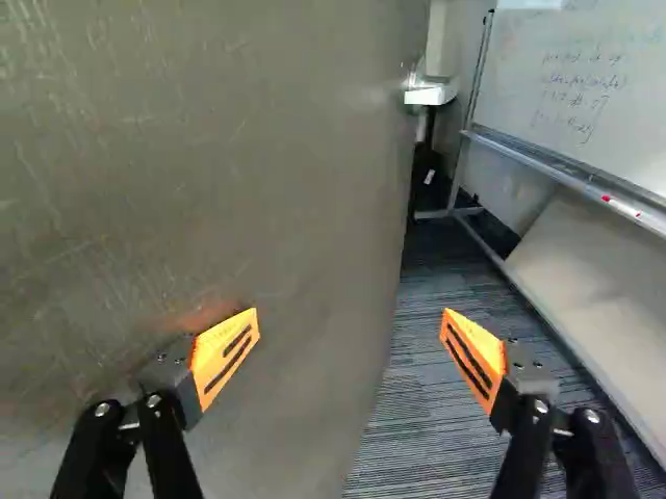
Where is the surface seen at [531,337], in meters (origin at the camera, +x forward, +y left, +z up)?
(1.155, -0.890, -0.369)

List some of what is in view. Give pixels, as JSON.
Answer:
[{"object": "broad grey-brown door", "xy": [208, 156]}]

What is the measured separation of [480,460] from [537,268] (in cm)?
94.5

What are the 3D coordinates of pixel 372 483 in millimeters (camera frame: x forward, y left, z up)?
(782, -98, -718)

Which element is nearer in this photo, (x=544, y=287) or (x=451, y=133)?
(x=544, y=287)

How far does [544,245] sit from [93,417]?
1.605 metres

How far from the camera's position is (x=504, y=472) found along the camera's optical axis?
0.268 feet

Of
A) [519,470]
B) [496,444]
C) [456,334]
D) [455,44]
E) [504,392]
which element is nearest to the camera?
[519,470]

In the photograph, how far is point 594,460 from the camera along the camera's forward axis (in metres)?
0.082

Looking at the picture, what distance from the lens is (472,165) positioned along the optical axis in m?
2.071

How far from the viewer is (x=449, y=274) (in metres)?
1.509

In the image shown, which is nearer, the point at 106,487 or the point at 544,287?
the point at 106,487

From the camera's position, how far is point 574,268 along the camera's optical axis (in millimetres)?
1072

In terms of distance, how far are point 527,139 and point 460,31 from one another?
167.5 cm

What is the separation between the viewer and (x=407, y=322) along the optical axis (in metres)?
1.254

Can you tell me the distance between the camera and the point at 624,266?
34.44 inches

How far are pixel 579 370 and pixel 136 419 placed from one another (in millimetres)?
1472

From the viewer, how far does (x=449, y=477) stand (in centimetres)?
78.4
